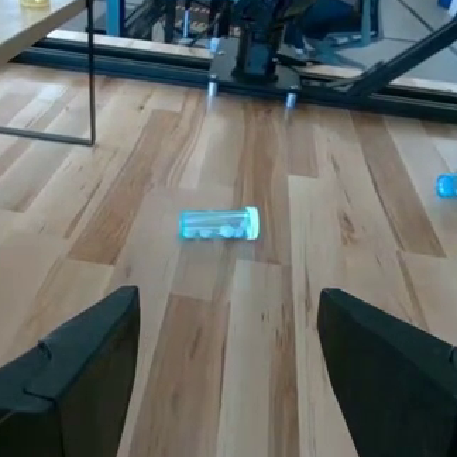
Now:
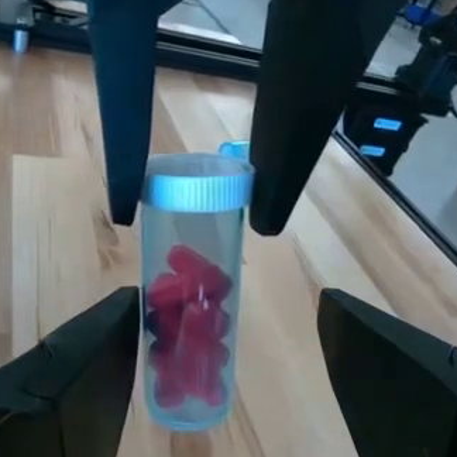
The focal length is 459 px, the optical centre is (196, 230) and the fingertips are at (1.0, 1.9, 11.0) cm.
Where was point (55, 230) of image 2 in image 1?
[314, 219]
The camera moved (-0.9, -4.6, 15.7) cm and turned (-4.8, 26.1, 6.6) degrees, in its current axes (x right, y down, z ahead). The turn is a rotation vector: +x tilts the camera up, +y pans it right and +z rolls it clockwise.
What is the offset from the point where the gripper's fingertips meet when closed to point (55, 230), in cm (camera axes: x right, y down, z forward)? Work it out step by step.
Same point in image 1: (314, 219)
Lens distortion: small
With the camera's turn undone = (314, 219) rotated by (4.8, -26.1, -6.6) degrees = (97, 179)
Shift in y = 179 - 230 = -51 px
Pixels from centre = 179 - 230 = -51 px
Depth = (focal length * move down - pixels from centre * move ahead) / shift = (459 * (-4.6) - (-51) * 15.7) / (-51) = (-2111.4 - (-800.7)) / (-51) = -1310.7 / (-51) = 25.7 cm
Right of the camera = (x - centre x) * depth / focal length = (55 - 196) * 25.7 / 459 = -7.9 cm
Down from the camera = (y - centre y) * depth / focal length = (230 - 230) * 25.7 / 459 = 0.0 cm
Offset = (right, down, depth) - fingertips = (-7.9, 0.0, 25.7) - (1.0, 1.9, 11.0) = (-8.9, -1.9, 14.7) cm
Between the fingers? no
